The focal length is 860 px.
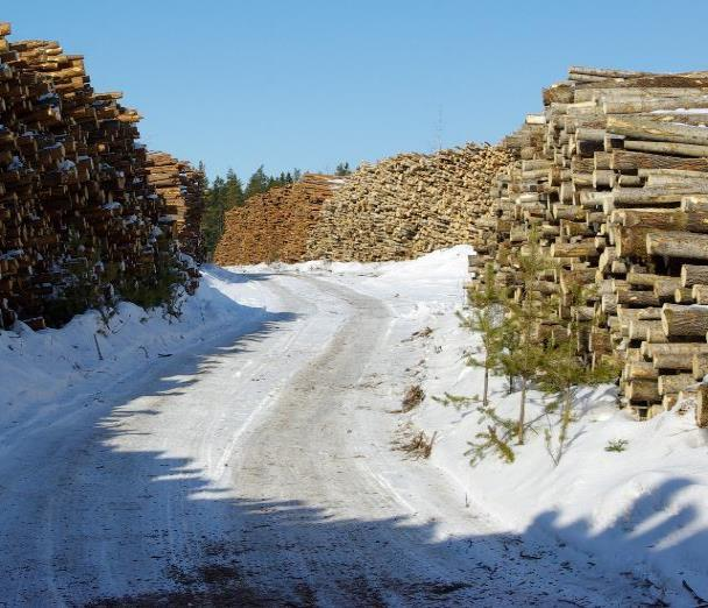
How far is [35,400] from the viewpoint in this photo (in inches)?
430

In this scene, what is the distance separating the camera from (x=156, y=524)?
638 cm

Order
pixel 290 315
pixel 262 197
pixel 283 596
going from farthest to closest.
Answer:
pixel 262 197
pixel 290 315
pixel 283 596

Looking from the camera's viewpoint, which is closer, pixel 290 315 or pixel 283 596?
pixel 283 596

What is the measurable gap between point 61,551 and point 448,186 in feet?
97.3

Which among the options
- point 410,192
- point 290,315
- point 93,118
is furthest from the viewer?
point 410,192

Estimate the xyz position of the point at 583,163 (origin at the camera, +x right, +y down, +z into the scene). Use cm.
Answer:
(257, -157, 957)

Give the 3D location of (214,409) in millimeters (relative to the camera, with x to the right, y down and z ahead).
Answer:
(-1742, 1320, 10727)

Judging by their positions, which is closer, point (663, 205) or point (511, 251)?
point (663, 205)

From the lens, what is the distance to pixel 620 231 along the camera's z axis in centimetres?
757

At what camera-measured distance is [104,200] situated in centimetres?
1730

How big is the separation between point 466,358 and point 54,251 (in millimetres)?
7667

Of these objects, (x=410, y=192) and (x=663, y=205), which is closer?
(x=663, y=205)

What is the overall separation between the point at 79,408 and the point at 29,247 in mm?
4275

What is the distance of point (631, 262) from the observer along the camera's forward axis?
7.88 metres

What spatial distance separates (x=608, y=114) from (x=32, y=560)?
289 inches

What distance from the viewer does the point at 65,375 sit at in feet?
40.4

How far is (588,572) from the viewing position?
17.5 feet

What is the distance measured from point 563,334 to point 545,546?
13.0ft

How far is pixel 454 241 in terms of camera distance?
33969 millimetres

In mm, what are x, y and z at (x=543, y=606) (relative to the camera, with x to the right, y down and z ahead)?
(1068, 1706, 4836)

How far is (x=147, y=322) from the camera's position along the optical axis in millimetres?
16562

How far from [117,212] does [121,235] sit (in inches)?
24.1
